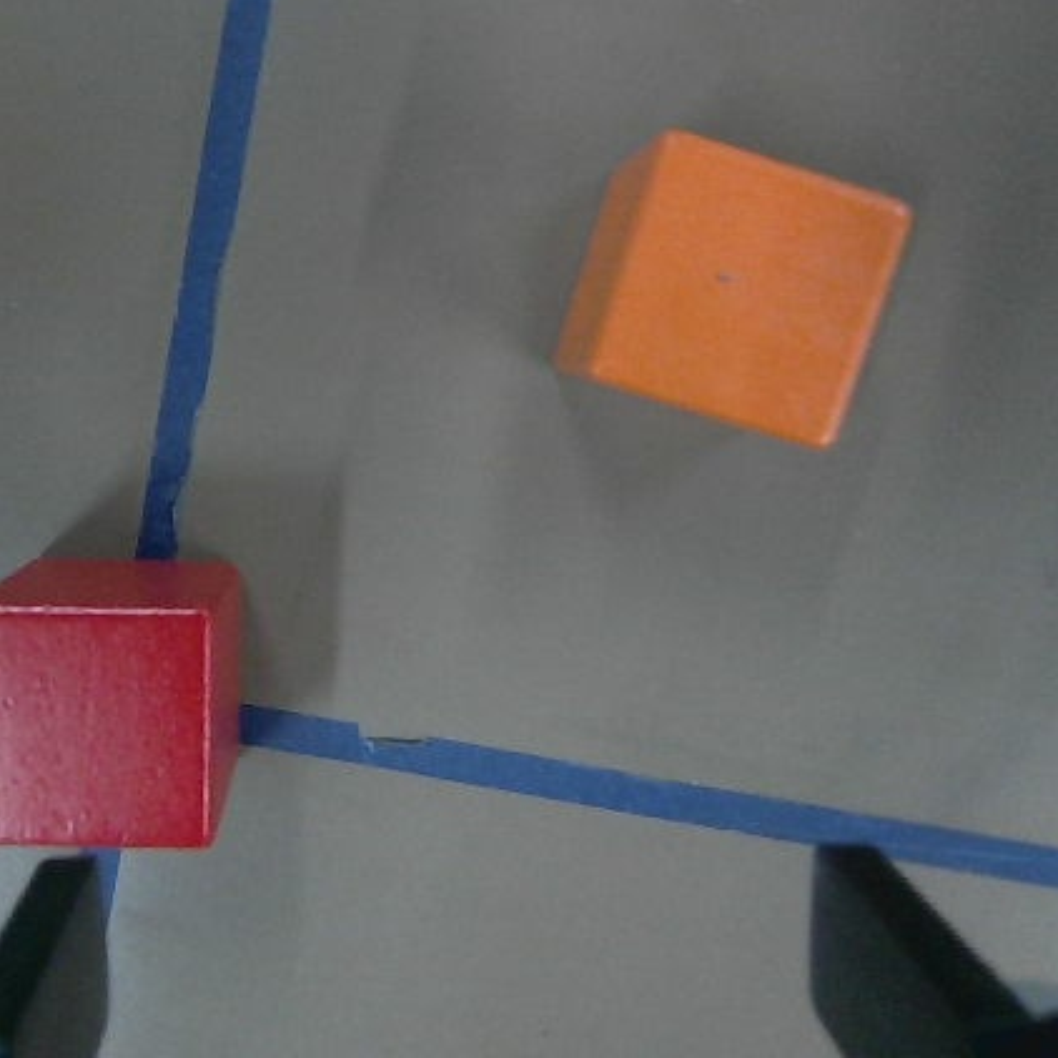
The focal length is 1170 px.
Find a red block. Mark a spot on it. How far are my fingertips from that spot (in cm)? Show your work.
Where the fingertips would meet: pixel (449, 876), depth ≈ 16.0 cm
Red block: pixel (104, 680), depth ≈ 22.8 cm
Forward = object depth - fingertip depth = 22.8 - 16.0 = 6.8 cm
Right of the fingertips ≈ -6.2 cm
Down from the fingertips ≈ -1.4 cm
Distance = √(forward² + right² + down²) = √(6.8² + (-6.2)² + (-1.4)²) = 9.3 cm
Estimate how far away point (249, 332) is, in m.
0.27
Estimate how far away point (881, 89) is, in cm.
26.1
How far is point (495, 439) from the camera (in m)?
0.27
